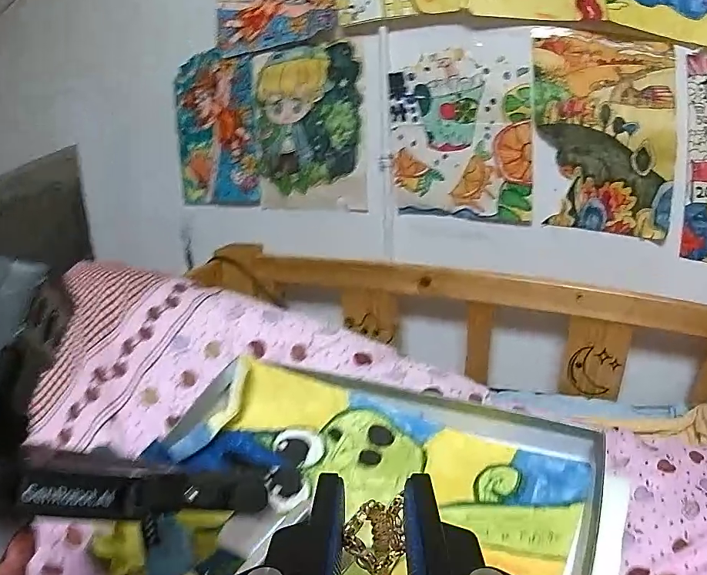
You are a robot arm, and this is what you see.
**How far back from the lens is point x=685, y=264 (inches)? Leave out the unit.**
27.6

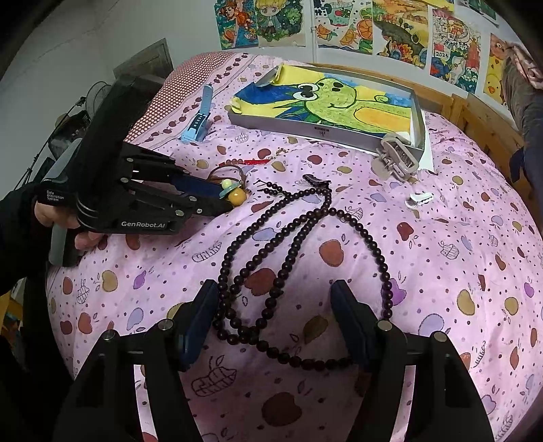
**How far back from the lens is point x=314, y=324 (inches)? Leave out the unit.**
3.8

